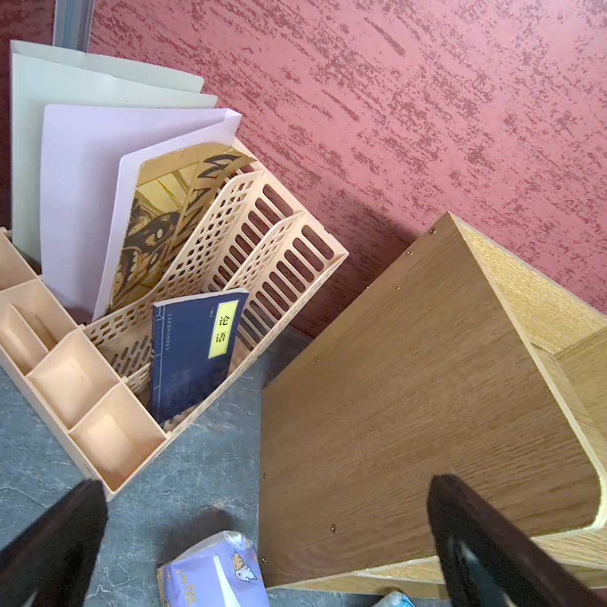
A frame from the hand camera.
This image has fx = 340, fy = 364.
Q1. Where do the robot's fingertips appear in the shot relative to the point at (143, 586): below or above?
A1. Above

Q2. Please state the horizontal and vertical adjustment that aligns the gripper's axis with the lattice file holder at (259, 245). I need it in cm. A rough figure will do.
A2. 1 cm left, 5 cm down

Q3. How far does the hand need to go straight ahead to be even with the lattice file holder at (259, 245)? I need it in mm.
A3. Around 348 mm

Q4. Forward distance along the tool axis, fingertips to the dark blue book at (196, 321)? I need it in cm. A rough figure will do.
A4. Around 32 cm

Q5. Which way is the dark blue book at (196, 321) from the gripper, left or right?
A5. Left

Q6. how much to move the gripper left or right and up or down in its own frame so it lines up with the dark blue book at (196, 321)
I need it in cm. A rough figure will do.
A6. 9 cm left, 13 cm down

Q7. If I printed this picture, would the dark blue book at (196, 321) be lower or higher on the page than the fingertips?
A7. Higher

